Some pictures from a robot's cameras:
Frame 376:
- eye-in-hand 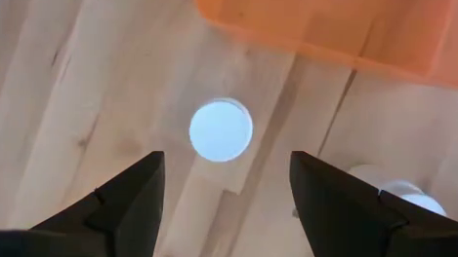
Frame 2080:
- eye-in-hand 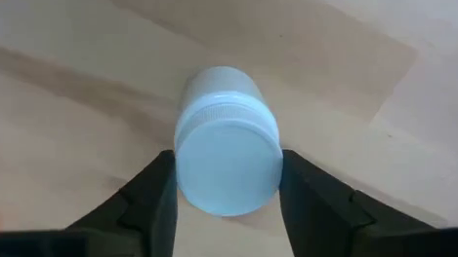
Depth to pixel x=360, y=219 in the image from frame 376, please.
Pixel x=360, y=219 in the image from frame 376 appears at a camera distance of 0.070 m.
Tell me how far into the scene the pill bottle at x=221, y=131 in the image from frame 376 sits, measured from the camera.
The distance between the lens and the pill bottle at x=221, y=131 in the image from frame 376 is 0.182 m.
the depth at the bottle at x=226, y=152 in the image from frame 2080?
Seen from the camera, the bottle at x=226, y=152 in the image from frame 2080 lies at a depth of 0.100 m.
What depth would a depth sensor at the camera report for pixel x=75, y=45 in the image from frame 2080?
The image puts pixel x=75, y=45 in the image from frame 2080 at a depth of 0.152 m.
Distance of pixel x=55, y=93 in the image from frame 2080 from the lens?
Seen from the camera, pixel x=55, y=93 in the image from frame 2080 lies at a depth of 0.160 m.
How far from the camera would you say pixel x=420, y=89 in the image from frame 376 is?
Along the camera's viewing axis, pixel x=420, y=89 in the image from frame 376 is 0.247 m out.
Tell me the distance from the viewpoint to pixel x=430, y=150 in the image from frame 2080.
The image puts pixel x=430, y=150 in the image from frame 2080 at a depth of 0.184 m.
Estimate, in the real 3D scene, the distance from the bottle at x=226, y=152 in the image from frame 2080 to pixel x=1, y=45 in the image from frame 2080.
Measured in 3D, the distance from the bottle at x=226, y=152 in the image from frame 2080 to pixel x=1, y=45 in the image from frame 2080 is 0.133 m.
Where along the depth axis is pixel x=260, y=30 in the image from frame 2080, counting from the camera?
The depth of pixel x=260, y=30 in the image from frame 2080 is 0.155 m.
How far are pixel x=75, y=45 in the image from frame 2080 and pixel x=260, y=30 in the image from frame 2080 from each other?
Pixel x=75, y=45 in the image from frame 2080 and pixel x=260, y=30 in the image from frame 2080 sit about 0.092 m from each other.
